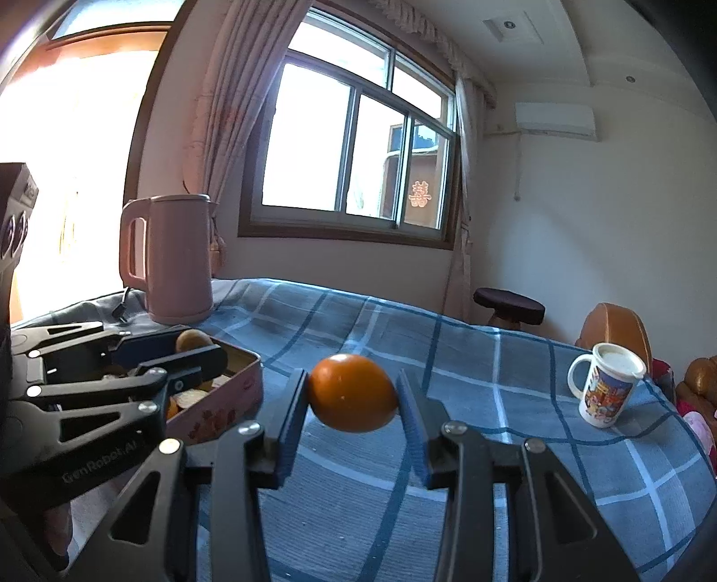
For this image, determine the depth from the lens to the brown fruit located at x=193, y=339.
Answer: 0.135 m
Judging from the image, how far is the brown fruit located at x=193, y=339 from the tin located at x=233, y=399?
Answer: 0.119 m
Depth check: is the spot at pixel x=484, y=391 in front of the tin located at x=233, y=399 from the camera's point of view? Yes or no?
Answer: no
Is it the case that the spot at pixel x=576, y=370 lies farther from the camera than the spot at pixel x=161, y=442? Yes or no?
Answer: yes
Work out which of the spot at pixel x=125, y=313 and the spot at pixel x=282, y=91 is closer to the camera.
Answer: the spot at pixel x=125, y=313
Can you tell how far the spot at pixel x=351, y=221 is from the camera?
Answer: 1.634 m
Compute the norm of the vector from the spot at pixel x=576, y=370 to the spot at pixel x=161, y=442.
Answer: 0.474 m
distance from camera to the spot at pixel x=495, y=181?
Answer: 2.166 m
